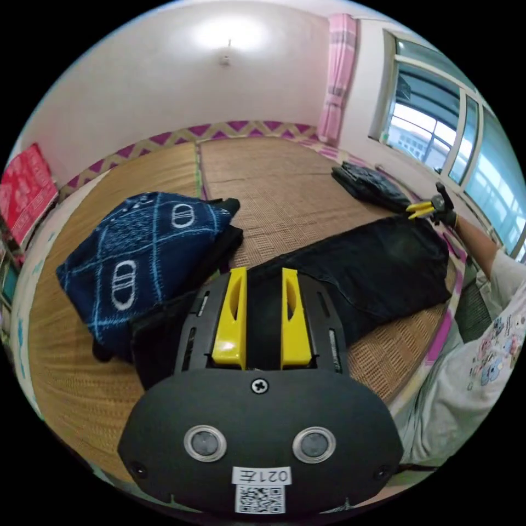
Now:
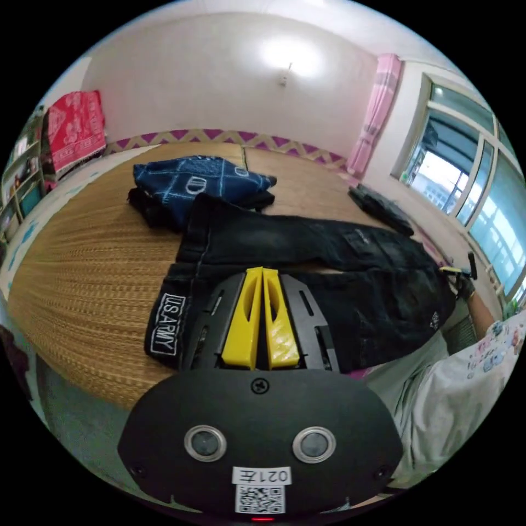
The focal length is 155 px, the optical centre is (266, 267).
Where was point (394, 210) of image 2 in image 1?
[388, 184]
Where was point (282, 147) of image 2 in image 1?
[242, 130]
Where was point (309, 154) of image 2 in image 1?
[273, 131]
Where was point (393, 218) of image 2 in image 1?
[393, 200]
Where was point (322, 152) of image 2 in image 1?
[287, 125]
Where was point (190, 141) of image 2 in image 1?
[139, 155]
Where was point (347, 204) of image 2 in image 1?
[337, 194]
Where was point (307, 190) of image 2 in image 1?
[284, 189]
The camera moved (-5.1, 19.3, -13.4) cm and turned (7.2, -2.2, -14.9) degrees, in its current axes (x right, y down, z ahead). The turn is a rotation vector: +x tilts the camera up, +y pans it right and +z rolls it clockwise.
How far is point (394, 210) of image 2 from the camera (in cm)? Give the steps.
Same point in image 1: (388, 184)
Lens distortion: too large to triangulate
Depth ~ 71.6 cm
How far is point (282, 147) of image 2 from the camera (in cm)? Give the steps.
Same point in image 1: (242, 130)
Lens distortion: too large to triangulate
Depth ~ 172.6 cm
